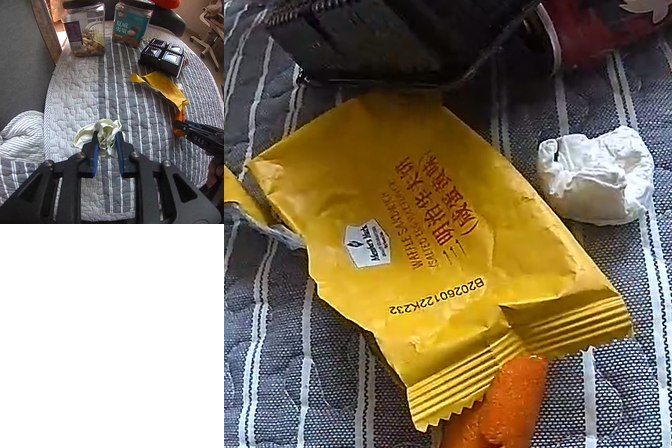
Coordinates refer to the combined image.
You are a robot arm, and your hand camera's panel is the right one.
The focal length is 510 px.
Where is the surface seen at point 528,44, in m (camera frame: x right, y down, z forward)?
(0.026, -0.062, 0.162)

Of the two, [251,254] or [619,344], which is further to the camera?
[251,254]

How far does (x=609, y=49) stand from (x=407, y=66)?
0.239 ft

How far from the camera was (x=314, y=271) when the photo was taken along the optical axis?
0.14 m

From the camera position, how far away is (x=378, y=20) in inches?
4.96

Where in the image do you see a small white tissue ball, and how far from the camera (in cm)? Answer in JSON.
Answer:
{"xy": [598, 173], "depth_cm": 13.3}

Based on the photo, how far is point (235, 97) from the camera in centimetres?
22.7

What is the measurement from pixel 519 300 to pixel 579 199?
0.04 metres

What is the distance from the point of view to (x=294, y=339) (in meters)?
0.15

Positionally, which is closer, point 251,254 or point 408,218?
point 408,218

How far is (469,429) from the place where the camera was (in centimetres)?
10.7

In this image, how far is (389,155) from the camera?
0.16m

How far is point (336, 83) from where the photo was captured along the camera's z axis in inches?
7.16

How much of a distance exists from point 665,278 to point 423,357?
2.77 inches

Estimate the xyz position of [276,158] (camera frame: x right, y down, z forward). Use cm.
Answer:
(-5.9, -2.5, 16.8)

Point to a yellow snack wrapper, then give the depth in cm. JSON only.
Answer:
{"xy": [429, 247], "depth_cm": 13.9}

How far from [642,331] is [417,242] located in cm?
6.6

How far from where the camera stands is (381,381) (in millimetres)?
141

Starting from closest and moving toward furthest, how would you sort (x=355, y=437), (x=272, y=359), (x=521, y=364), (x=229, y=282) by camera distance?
(x=521, y=364) → (x=355, y=437) → (x=272, y=359) → (x=229, y=282)
